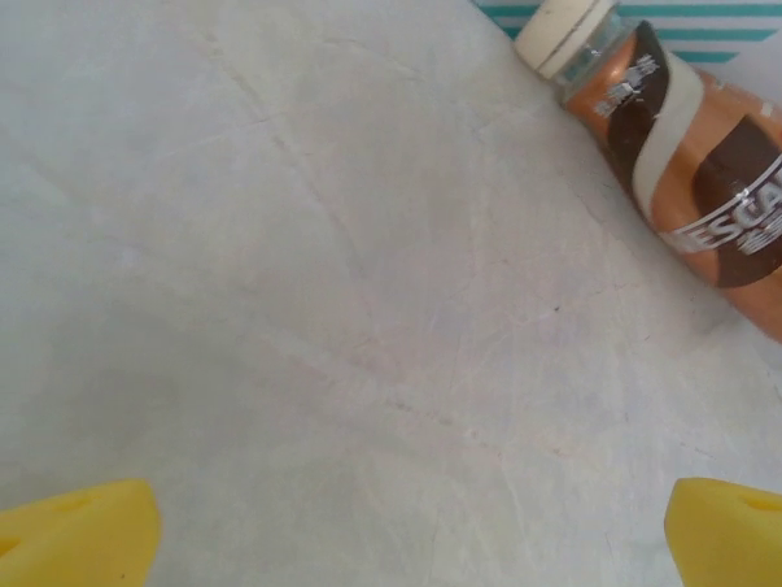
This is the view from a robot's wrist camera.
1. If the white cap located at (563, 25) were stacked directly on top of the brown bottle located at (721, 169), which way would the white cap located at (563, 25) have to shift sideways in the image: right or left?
right
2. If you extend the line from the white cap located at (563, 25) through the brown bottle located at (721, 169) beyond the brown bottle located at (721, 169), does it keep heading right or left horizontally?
right
